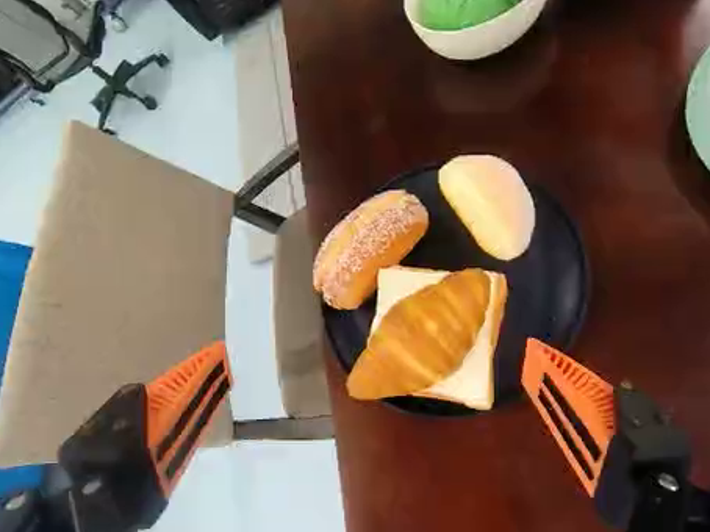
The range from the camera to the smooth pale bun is 12 inches.
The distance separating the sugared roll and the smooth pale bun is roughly 4 inches.
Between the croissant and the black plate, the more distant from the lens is the black plate.
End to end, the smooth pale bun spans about 4 inches.
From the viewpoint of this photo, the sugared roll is 14 inches away.
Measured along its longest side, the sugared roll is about 5 inches.
